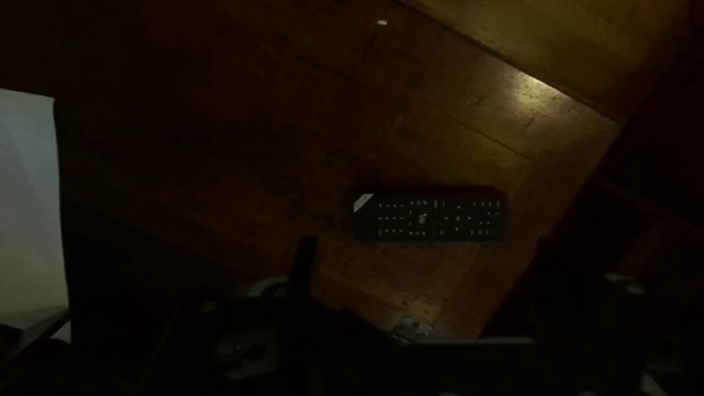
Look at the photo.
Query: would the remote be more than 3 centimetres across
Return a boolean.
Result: True
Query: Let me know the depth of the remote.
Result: 42 centimetres
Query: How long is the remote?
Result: 16 centimetres
